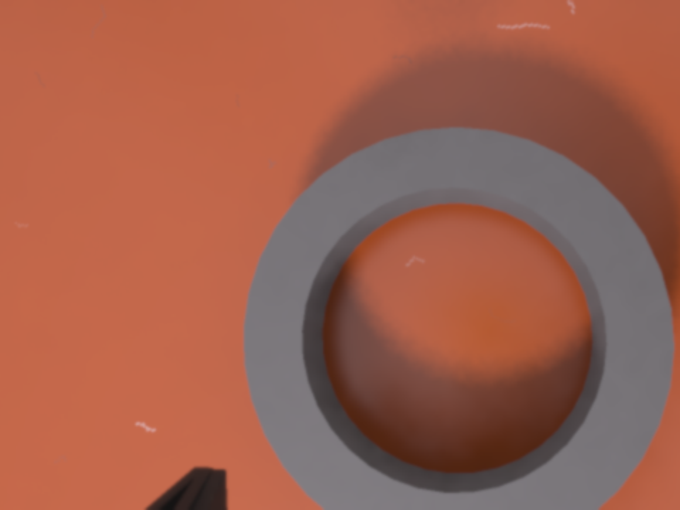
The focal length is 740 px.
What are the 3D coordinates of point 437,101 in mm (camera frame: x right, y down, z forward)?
(28, -45, 214)

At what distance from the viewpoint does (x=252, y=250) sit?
221 millimetres

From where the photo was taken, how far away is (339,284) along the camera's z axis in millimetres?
215

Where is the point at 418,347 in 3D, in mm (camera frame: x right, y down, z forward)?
(22, 26, 209)

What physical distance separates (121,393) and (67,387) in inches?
0.69

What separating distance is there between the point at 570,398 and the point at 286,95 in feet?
0.394

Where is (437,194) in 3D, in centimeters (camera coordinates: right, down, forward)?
(2.6, -1.6, 19.6)

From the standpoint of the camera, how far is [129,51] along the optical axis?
9.25 inches

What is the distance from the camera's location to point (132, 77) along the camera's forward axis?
23.4 cm

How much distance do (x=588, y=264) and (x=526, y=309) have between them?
30 millimetres

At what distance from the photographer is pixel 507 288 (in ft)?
0.674

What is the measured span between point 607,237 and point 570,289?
0.028 metres

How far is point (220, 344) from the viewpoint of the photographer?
0.220 m

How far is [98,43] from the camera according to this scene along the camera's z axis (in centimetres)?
23.7

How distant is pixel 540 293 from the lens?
8.02 inches

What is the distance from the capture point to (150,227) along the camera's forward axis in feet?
0.748
